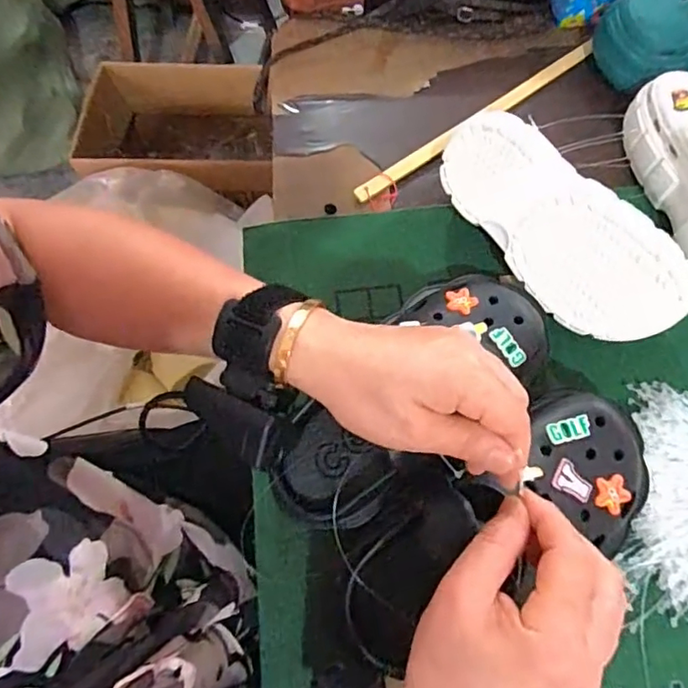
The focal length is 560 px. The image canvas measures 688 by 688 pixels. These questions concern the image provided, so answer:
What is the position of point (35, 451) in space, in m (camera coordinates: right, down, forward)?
(-0.159, 0.053, 0.314)

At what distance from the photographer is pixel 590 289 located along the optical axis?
43.7 centimetres

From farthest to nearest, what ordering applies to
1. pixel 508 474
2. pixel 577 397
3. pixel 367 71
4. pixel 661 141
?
pixel 367 71 > pixel 661 141 > pixel 577 397 > pixel 508 474

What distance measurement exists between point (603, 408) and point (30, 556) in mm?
351

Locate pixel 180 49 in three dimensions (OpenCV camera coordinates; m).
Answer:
(-0.442, -0.806, 1.465)

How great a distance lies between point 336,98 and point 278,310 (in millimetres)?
381

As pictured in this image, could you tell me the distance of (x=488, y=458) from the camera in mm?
289

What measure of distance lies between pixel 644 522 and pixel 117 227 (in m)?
0.420

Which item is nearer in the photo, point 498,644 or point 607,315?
point 498,644

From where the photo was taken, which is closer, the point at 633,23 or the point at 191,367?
the point at 633,23

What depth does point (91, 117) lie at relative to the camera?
115.2cm

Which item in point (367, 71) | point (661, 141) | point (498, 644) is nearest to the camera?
point (498, 644)

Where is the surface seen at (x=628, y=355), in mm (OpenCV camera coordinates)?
(247, 8, 471)

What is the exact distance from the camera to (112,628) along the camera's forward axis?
29.2cm

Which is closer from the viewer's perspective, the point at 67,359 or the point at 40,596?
the point at 40,596

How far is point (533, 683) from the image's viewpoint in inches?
9.55

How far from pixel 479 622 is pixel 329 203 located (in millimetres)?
381

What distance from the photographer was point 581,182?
432 millimetres

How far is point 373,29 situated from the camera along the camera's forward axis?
2.016ft

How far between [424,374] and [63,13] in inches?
63.51

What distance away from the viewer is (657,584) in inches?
16.54

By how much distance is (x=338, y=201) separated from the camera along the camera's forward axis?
530mm

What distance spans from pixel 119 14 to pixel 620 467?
158.8 cm
